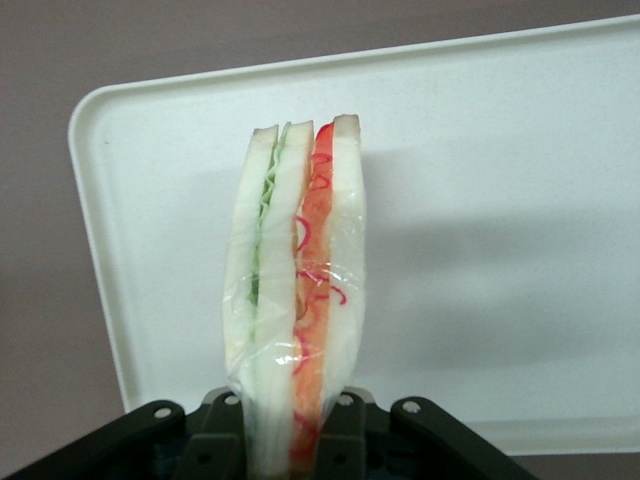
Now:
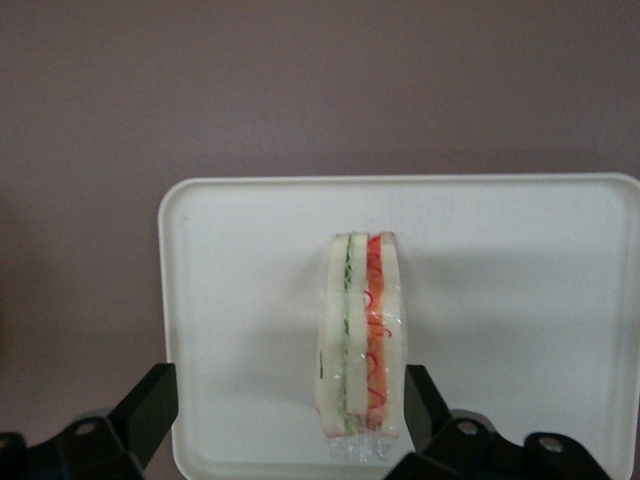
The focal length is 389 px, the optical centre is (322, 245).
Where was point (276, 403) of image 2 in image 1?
hidden
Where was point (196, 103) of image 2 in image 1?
out of view
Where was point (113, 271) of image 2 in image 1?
[32, 218]
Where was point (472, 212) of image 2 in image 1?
[462, 94]
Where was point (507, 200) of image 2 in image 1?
[508, 72]
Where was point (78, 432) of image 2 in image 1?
on the gripper
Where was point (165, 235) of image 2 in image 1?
[82, 165]
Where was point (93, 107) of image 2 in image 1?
out of view
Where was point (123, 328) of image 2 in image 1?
[54, 285]
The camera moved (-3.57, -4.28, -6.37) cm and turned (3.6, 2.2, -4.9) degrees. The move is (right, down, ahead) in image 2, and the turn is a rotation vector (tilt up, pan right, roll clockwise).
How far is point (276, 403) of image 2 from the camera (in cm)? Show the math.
Same point in image 1: hidden, so can't triangulate
Depth by eye ≈ 33.2 cm
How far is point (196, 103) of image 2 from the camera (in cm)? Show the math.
Same point in image 1: out of view, so can't triangulate
Depth by eye ≈ 30.9 cm
